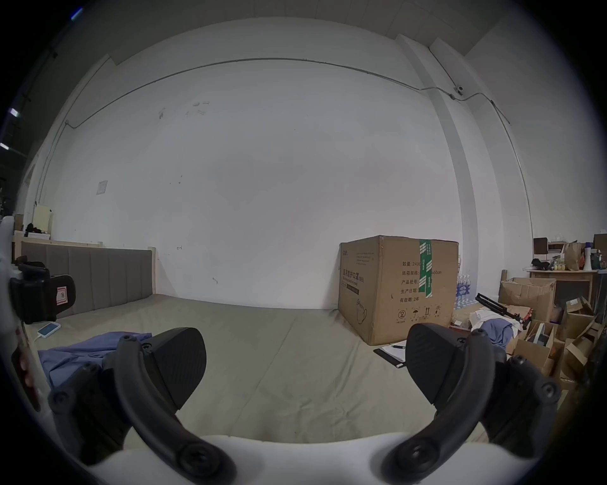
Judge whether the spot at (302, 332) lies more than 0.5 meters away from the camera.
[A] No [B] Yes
[B]
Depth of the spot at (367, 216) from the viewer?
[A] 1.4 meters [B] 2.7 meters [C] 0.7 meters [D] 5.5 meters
[A]
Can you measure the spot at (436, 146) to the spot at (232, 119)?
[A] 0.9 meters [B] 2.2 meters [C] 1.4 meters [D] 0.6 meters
[B]
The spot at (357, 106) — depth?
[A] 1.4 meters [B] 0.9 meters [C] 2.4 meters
[A]
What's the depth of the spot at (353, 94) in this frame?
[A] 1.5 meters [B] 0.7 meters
[A]
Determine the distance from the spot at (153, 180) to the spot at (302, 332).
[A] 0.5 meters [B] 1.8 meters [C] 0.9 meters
[B]
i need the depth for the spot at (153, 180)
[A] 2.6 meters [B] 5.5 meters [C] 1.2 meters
[C]
